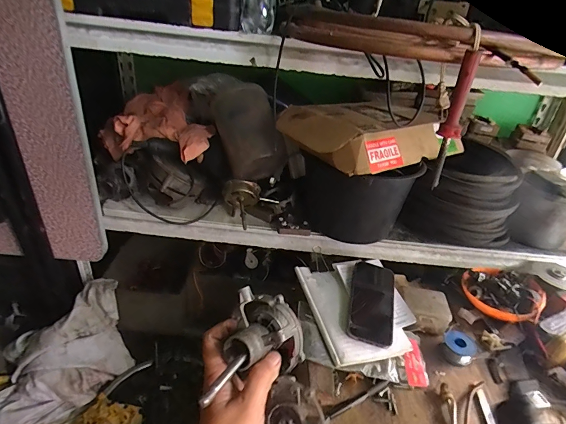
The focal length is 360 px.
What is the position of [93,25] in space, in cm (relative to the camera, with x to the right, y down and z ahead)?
(-29.6, -29.1, 55.5)

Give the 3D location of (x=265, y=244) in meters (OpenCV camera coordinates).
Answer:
(-0.040, 0.072, 0.798)

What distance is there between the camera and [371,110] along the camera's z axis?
0.73 m

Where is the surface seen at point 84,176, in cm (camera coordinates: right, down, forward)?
(-37.8, -6.8, 67.7)

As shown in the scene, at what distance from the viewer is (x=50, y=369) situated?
766 mm

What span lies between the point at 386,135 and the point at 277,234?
0.31 metres

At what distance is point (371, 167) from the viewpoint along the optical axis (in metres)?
0.58

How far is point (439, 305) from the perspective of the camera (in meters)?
0.68

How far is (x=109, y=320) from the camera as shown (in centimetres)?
84.2

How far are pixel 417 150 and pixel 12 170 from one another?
2.471 feet

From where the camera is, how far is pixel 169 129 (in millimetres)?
809

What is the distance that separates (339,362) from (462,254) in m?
0.40

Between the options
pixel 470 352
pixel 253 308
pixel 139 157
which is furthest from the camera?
pixel 139 157

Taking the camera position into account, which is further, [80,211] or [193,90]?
[193,90]

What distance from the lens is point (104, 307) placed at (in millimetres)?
840

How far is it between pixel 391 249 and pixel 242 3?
56.6 centimetres

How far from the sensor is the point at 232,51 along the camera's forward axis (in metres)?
0.60

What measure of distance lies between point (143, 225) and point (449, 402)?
2.225 ft

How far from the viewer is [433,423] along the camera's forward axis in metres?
0.54

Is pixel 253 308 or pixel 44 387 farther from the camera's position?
pixel 44 387

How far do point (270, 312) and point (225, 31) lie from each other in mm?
460

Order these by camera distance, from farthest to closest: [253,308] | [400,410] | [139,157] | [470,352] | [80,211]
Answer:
[139,157] > [80,211] > [470,352] > [400,410] > [253,308]

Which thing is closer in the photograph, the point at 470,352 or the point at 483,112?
the point at 470,352
